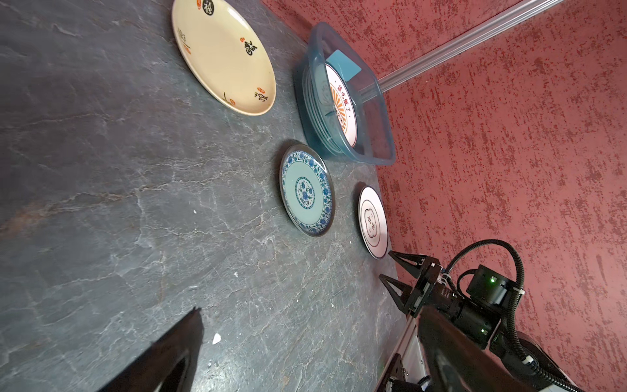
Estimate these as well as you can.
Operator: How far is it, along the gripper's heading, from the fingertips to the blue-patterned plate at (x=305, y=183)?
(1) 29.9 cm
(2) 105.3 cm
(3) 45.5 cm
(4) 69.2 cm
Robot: (1)
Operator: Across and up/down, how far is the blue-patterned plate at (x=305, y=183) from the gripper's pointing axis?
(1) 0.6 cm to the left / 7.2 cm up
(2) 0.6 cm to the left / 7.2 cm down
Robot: (2)
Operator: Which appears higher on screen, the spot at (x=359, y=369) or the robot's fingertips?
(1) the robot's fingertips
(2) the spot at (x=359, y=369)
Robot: (1)
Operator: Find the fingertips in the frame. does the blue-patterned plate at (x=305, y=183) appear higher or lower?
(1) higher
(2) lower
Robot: (1)
